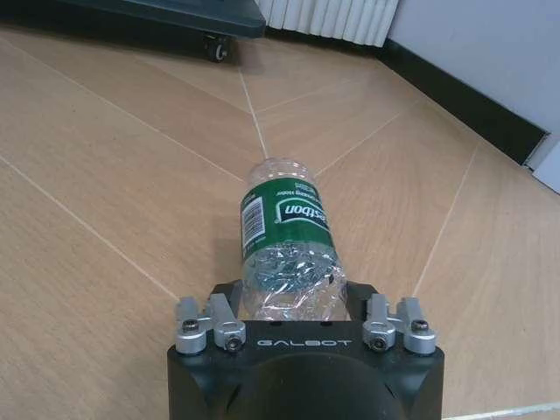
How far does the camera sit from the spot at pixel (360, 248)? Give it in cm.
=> 30.4 centimetres
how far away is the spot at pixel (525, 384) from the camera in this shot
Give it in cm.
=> 23.3 centimetres
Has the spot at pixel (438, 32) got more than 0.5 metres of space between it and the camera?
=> yes
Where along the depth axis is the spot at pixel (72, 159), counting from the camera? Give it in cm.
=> 31.2 centimetres
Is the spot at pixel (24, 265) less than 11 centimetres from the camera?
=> no
